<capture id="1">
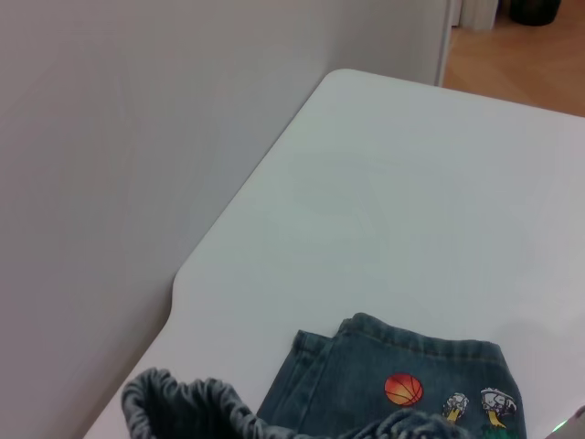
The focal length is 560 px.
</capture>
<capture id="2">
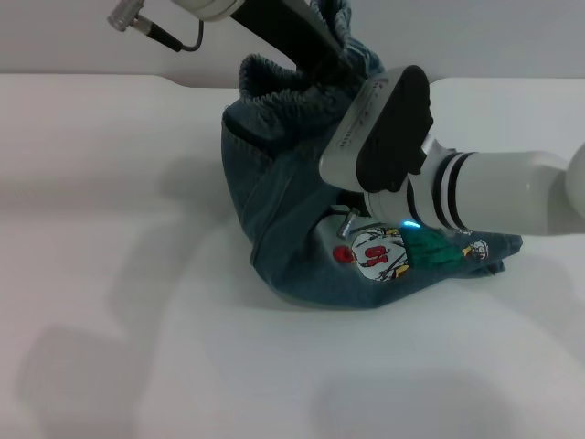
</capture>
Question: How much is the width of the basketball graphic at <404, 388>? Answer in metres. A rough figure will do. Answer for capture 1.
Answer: 0.03 m.

